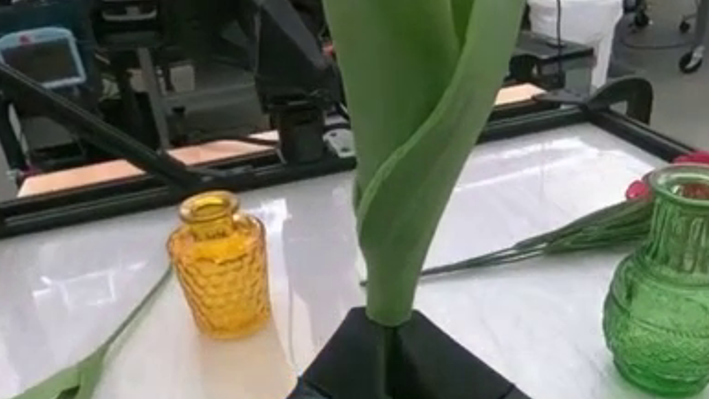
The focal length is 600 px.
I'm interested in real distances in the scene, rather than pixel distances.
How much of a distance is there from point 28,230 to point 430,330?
64.4 cm

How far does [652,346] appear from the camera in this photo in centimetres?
33.8

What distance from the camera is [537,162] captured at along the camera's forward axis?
66.7 cm

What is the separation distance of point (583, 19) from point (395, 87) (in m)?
3.033

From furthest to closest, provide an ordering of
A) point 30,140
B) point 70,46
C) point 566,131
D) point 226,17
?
point 30,140, point 70,46, point 566,131, point 226,17

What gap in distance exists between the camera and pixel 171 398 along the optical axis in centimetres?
39.0

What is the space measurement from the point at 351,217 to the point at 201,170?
0.631 ft

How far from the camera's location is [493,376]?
7.6 centimetres

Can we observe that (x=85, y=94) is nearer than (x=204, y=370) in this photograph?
No

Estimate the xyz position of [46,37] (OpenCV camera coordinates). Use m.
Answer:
(-1.202, -0.629, 2.285)

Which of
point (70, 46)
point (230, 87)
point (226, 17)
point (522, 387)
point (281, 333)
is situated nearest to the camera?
point (226, 17)

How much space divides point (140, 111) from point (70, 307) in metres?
2.483

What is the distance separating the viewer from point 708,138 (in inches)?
106.45

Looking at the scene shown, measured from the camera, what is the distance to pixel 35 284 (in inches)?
20.92

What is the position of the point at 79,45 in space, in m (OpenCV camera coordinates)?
(-1.117, -0.625, 2.383)

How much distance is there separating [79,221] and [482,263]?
0.430 m

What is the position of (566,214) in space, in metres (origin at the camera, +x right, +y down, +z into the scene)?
(0.200, 0.015, 0.565)

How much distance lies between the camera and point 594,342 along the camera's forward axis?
0.406 meters

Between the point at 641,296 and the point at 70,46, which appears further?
the point at 70,46

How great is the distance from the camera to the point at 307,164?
2.247ft

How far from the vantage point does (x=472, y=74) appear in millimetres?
82

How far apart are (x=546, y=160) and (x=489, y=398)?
2.087ft
